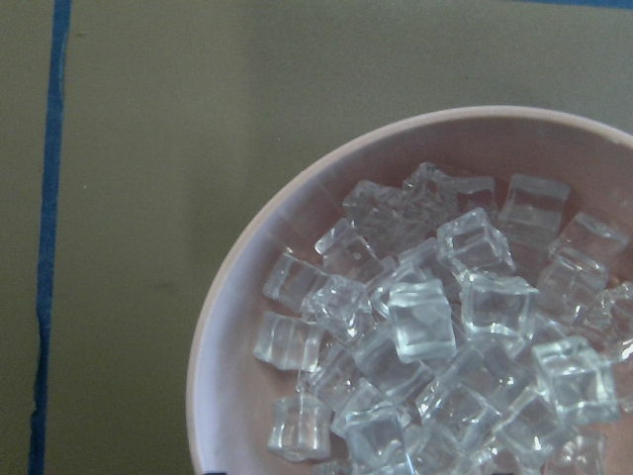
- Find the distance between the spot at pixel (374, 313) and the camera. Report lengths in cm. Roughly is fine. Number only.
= 19
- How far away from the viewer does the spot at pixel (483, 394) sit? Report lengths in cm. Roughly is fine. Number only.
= 18
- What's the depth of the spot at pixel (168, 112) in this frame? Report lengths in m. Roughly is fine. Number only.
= 0.25
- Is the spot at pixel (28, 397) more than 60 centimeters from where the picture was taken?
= no
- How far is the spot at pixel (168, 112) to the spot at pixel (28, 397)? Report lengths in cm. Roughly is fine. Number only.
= 19
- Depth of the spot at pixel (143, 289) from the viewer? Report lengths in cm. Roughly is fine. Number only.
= 26
